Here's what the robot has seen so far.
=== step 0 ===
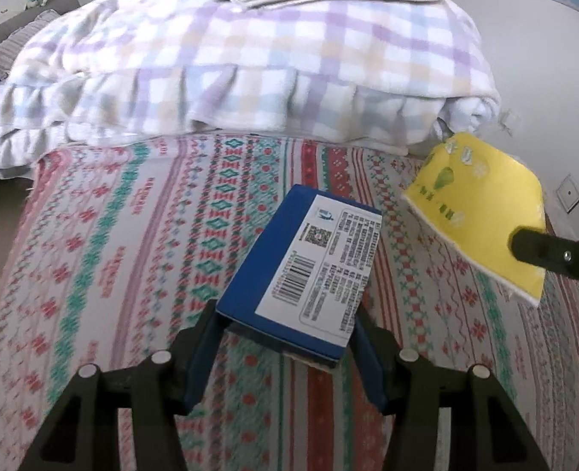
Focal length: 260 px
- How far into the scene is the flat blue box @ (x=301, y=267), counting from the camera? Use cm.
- 11.7 centimeters
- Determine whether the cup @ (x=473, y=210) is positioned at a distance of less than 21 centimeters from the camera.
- Yes
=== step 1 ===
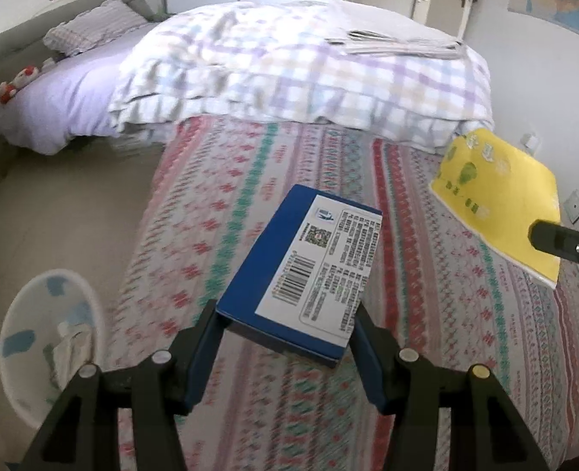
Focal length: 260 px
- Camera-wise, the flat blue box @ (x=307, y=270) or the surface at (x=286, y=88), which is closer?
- The flat blue box @ (x=307, y=270)
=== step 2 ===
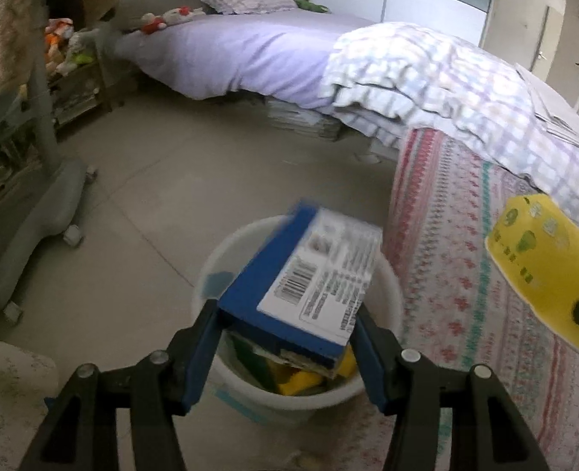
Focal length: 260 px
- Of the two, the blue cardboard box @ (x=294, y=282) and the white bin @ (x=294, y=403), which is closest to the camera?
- The blue cardboard box
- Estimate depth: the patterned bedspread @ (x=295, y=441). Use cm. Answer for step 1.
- 14.6 centimeters
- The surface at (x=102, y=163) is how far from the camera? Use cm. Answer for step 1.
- 78.4 centimeters
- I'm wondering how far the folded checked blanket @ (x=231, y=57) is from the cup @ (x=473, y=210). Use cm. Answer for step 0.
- 20.1 centimeters
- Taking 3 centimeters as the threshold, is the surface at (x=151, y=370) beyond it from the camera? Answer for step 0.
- Yes
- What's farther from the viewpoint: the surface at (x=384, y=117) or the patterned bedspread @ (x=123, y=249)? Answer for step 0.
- The surface at (x=384, y=117)
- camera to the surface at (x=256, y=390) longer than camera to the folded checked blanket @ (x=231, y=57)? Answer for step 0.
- No
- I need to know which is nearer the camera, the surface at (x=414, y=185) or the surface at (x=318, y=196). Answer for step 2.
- The surface at (x=414, y=185)
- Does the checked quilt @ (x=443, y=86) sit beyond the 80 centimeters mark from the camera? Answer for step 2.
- No
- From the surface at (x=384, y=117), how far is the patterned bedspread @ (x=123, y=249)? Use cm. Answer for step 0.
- 23.0 centimeters
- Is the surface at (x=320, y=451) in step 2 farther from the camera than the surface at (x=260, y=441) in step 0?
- Yes
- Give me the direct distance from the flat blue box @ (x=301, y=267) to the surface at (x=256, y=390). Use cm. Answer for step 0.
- 7.0 centimeters
